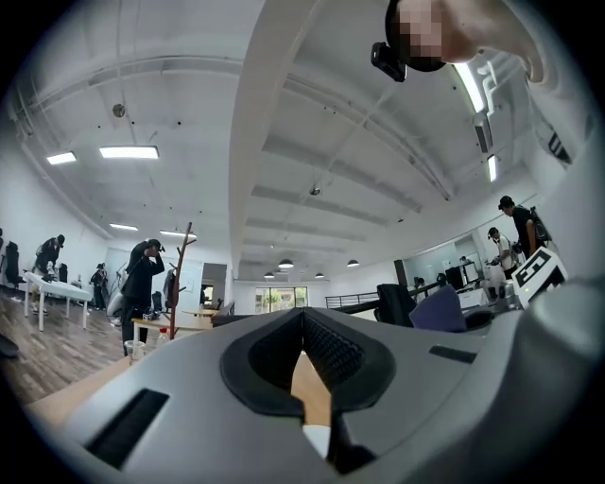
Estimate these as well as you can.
| the surface at <380, 197> z-depth | 3.9 m |
| distance the surface at <420, 235> to the surface at <357, 188> | 3.8 m |
| the surface at <286, 305> depth | 6.2 m |
| the surface at <420, 235> depth value | 4.9 m |
| camera-to-surface at <357, 188> distance | 3.6 m |
| the surface at <286, 305> → the surface at <380, 197> length | 5.8 m |
| real distance the surface at <301, 363> to the surface at <277, 240> | 5.3 m |
| the surface at <301, 363> distance from viewpoint | 0.6 m |
